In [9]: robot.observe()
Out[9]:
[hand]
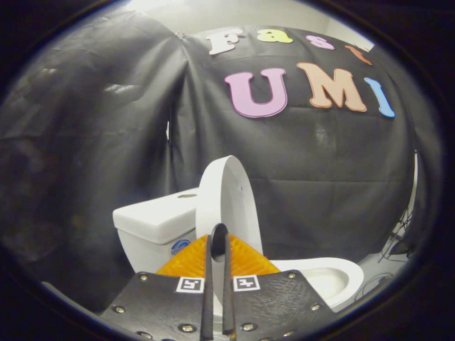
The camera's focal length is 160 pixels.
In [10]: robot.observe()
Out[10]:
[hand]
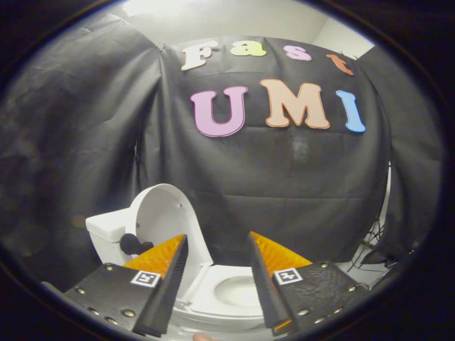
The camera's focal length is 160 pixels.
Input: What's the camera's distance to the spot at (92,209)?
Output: Approx. 44.4 cm.
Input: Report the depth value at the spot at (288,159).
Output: Approx. 69.3 cm.
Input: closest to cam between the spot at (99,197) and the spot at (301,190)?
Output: The spot at (99,197).
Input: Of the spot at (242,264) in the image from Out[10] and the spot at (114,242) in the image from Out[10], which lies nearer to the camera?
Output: The spot at (114,242) in the image from Out[10].
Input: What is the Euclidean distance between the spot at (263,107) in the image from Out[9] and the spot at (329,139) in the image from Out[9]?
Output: Approx. 34.7 cm.
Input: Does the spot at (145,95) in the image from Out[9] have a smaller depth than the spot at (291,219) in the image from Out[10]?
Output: Yes.
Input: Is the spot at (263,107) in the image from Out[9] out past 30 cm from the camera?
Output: Yes.
